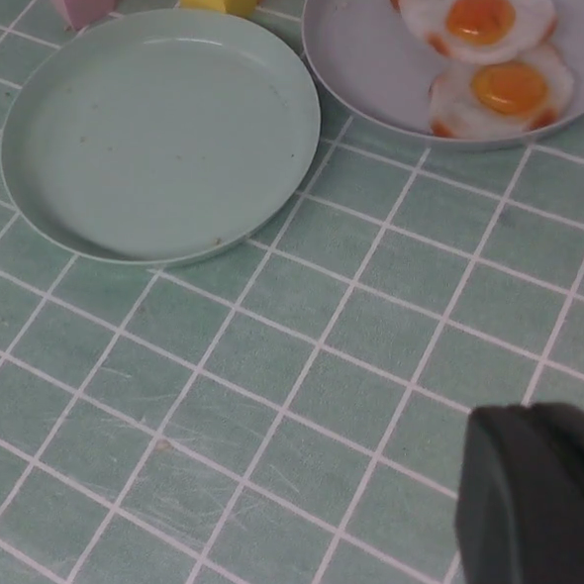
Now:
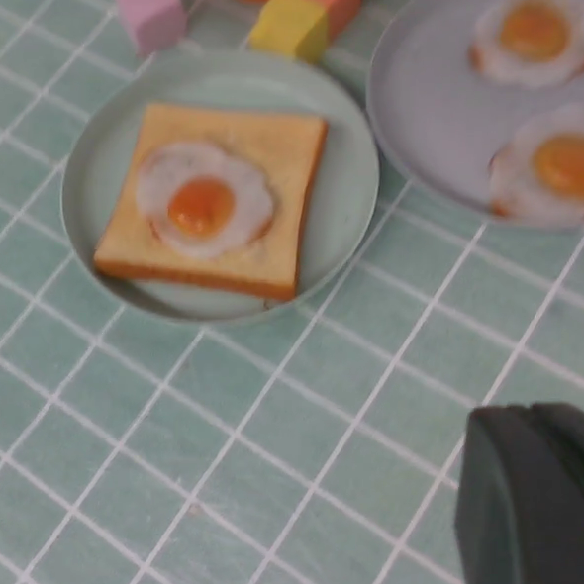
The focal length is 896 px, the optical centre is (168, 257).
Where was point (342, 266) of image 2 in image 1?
[291, 201]
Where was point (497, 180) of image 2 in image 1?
[437, 104]
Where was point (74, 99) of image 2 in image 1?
[6, 74]
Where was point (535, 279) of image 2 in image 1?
[483, 194]
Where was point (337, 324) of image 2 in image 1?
[291, 254]
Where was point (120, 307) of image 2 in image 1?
[69, 260]
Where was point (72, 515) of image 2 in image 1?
[34, 466]
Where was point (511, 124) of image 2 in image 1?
[443, 56]
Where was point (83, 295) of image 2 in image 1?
[30, 253]
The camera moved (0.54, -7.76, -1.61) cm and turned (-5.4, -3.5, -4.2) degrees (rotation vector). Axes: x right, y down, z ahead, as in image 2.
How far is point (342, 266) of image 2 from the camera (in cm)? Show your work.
In image 1: (291, 201)
Lens distortion: small
Without the rotation = (291, 201) rotated by (5.4, 3.5, 4.2) degrees = (356, 126)
Parallax in y = 126 - 266 = -140 px
Pixels from centre = 126 - 257 = -131 px
Depth = (focal length · move down - pixels from centre · move ahead) / parallax = (896 · (-7.76) - (-131) · (-1.61)) / (-140) = (-6952.96 - 210.91) / (-140) = -7163.87 / (-140) = 51.2 cm
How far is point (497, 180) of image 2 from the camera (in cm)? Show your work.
In image 1: (437, 104)
Lens distortion: small
Without the rotation = (437, 104) rotated by (5.4, 3.5, 4.2) degrees = (518, 34)
Parallax in y = 34 - 180 = -146 px
Pixels from centre = 34 - 257 = -223 px
Depth = (focal length · move down - pixels from centre · move ahead) / parallax = (896 · (-7.76) - (-223) · (-1.61)) / (-146) = (-6952.96 - 359.03) / (-146) = -7311.99 / (-146) = 50.1 cm
